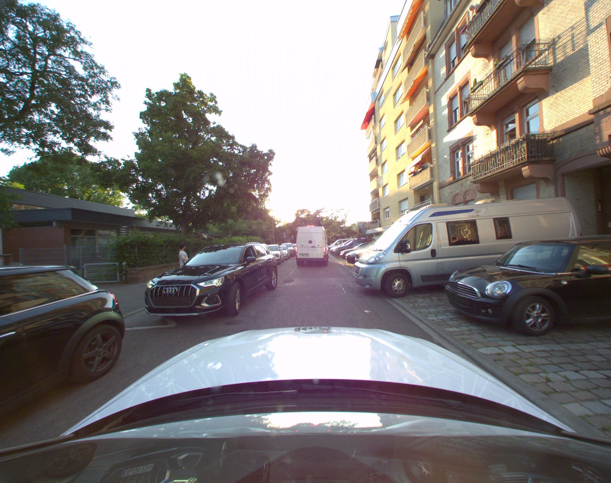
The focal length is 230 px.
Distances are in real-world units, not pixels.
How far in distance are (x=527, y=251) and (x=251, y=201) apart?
1764 cm

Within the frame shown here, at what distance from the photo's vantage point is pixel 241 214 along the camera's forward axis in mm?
20636

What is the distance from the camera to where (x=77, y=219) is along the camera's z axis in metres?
13.7

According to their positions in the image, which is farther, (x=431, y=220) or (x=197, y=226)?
(x=197, y=226)

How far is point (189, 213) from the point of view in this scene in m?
16.9

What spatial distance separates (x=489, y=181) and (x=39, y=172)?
55.3 ft

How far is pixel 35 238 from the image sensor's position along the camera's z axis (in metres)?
13.6

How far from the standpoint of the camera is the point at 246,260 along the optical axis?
21.5ft

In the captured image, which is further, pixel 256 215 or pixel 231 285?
pixel 256 215

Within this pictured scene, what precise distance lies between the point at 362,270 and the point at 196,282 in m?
4.26

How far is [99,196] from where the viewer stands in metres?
49.0

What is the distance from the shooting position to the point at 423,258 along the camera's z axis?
20.4 feet

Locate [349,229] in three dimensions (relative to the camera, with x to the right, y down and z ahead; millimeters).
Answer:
(12211, -3322, 69453)

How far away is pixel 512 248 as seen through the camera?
4.79 metres

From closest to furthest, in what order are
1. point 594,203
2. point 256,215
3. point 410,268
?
point 410,268
point 594,203
point 256,215

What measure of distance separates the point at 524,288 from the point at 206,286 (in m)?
5.40

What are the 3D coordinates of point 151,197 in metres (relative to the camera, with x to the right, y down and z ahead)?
(-10.58, -2.79, 15.27)

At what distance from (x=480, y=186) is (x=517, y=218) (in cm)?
583

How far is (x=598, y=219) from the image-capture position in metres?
8.23

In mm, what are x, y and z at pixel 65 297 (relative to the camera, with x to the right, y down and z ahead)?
(-2738, 638, 2561)

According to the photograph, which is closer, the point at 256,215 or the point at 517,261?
the point at 517,261

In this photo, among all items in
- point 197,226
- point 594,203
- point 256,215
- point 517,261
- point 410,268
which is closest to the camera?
point 517,261

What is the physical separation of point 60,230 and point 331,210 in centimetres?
5868
